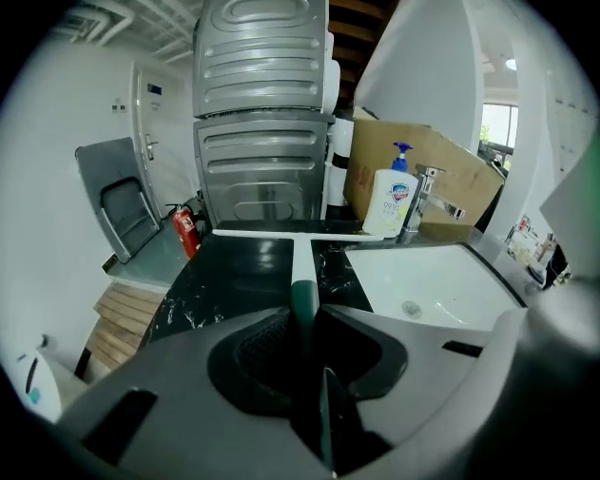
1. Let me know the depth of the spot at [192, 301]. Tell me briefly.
The spot at [192, 301] sits about 0.239 m away.
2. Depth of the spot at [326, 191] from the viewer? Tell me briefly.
I'd say 0.581 m.
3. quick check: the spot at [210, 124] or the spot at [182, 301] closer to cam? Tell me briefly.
That would be the spot at [182, 301].
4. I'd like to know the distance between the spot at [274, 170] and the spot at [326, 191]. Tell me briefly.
Roughly 0.229 m.
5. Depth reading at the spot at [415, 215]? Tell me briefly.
The depth is 0.374 m.
